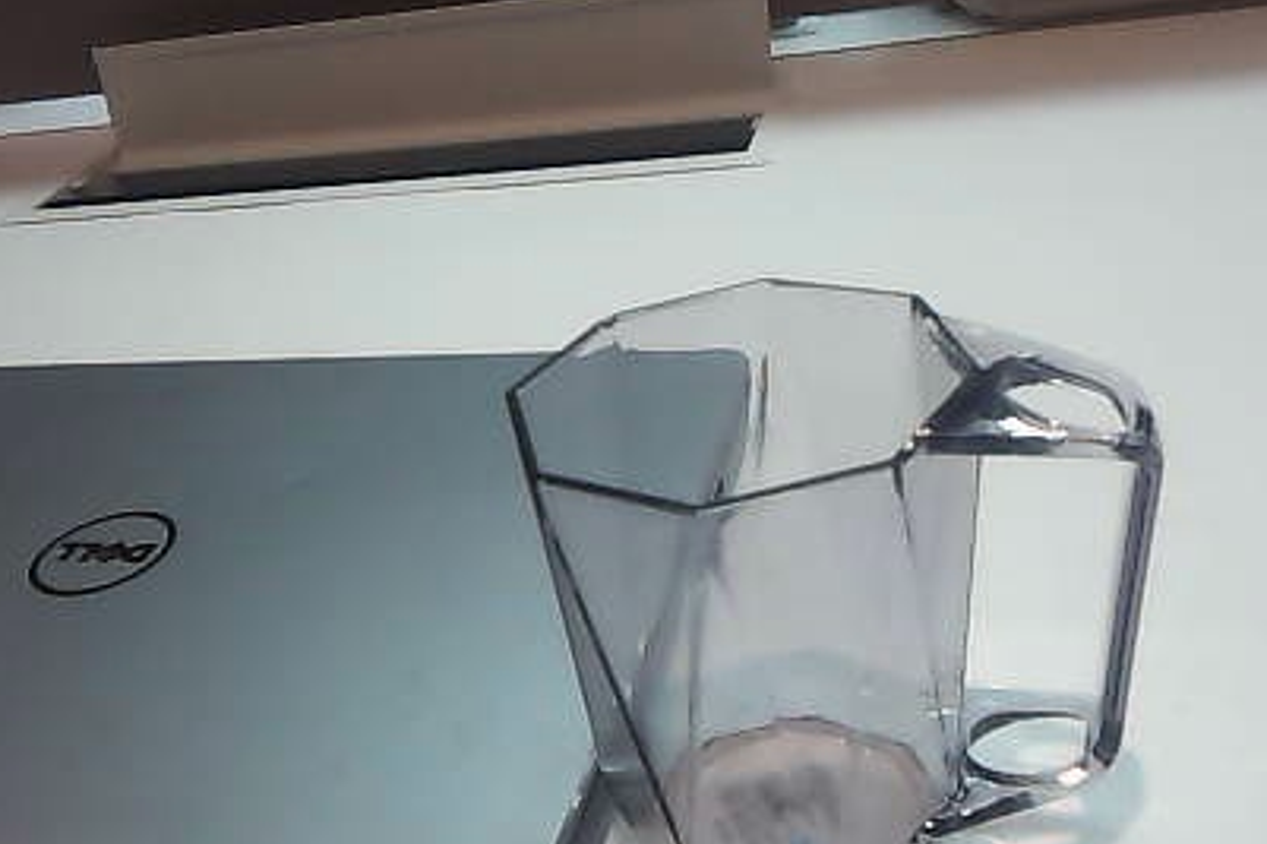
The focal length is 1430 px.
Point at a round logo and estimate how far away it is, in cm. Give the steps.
Pixel: (105, 561)
Endpoints: (29, 581), (174, 527)
Size in pixels = sqrt((174 - 29)**2 + (581 - 527)**2) = 155 px
Actual size ~ 4.0 cm
Depth = focal length * actual size / size in pixels = 1430 * 4.0 / 155 = 36.9 cm
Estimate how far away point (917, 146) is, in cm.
60.2
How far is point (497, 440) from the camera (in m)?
0.411
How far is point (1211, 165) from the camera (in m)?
0.537
